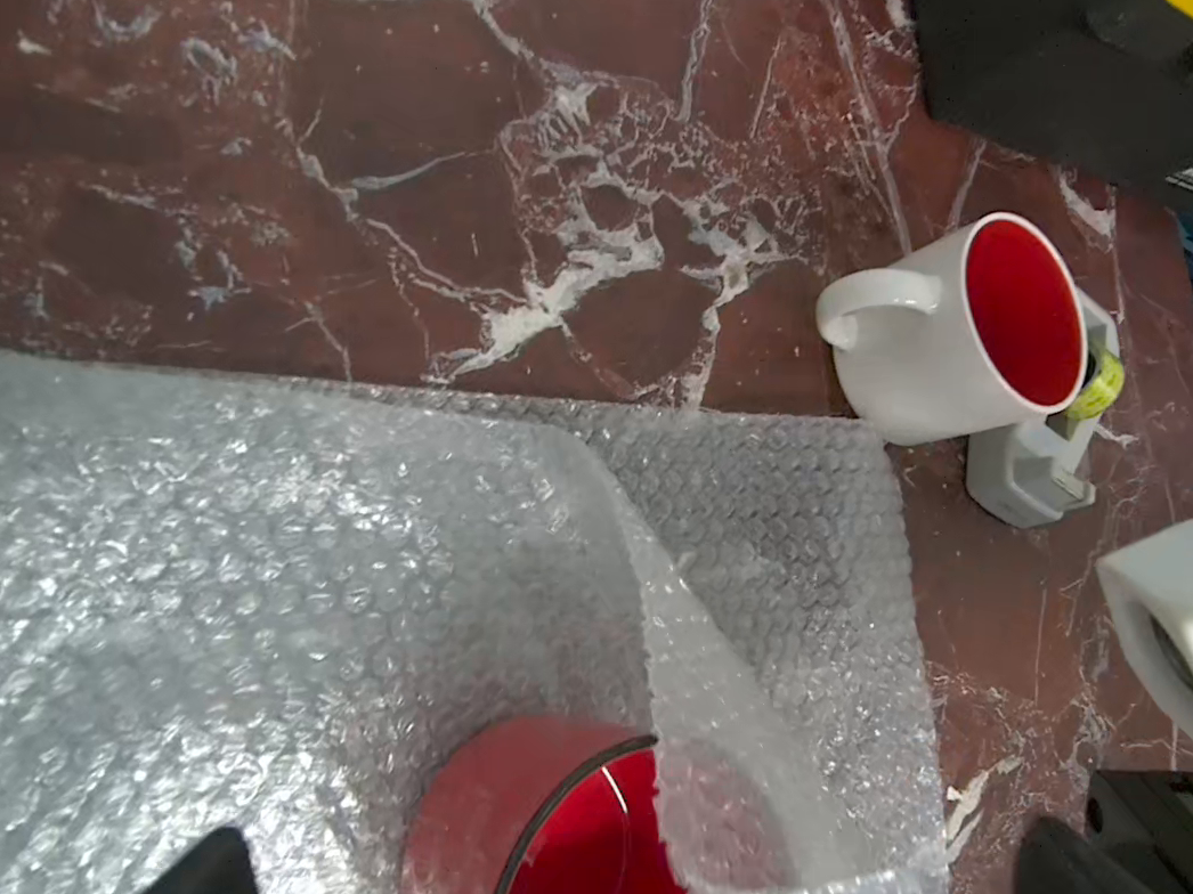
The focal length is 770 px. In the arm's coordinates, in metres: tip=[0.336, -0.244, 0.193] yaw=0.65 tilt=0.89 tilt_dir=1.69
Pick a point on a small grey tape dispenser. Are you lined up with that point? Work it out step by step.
Small grey tape dispenser: at (1028, 478)
Where the gripper would land if lowered vertically: (334, 727)
Gap right in the picture ≈ 0.319 m
Gap up in the picture ≈ 0.099 m
Picture right, in the arm's axes = (cos(yaw), sin(yaw)) = (cos(0.65), sin(0.65)) = (0.796, 0.605)
Picture up, in the arm's axes = (-sin(yaw), cos(yaw)) = (-0.605, 0.796)
Move = gap right * picture right + gap up * picture up = 0.319 * (0.796, 0.605) + 0.099 * (-0.605, 0.796) = (0.194, 0.272) m
Target = tip + move = (0.336, -0.244) + (0.194, 0.272) = (0.530, 0.028) m
Distance to move = sqrt(0.194^2 + 0.272^2) = 0.334 m
Lined up (within 0.02 m)? 0.334 >= 0.02, so no
